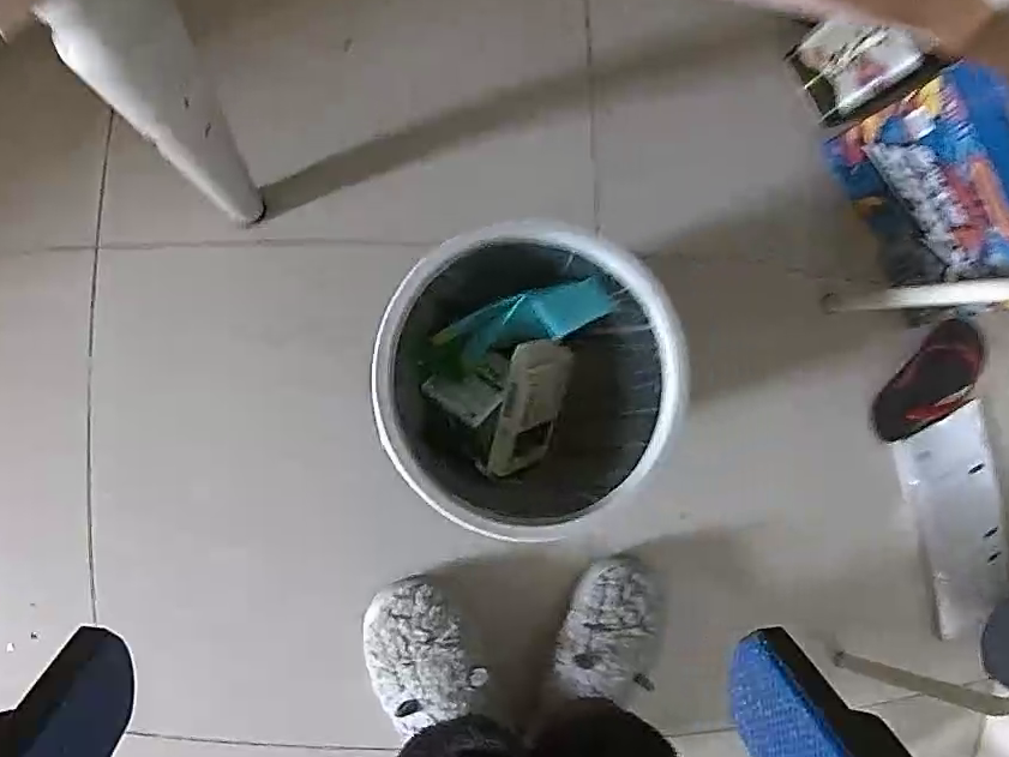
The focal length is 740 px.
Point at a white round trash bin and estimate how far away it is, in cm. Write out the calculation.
Location: (643, 314)
Edge pixels: (398, 472), (655, 279)
Size in the image = sqrt((655 - 398)**2 + (472 - 279)**2) = 321 px
True size ~ 25.1 cm
Depth = focal length * true size / size in the image = 740 * 25.1 / 321 = 57.9 cm
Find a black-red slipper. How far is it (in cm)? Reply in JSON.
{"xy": [931, 380], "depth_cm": 82.3}
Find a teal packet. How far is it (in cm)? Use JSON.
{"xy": [559, 308], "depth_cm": 55.6}
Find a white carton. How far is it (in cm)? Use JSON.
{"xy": [523, 404], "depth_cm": 68.2}
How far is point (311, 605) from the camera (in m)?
0.805
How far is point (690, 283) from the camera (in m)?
0.825
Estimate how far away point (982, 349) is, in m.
0.827
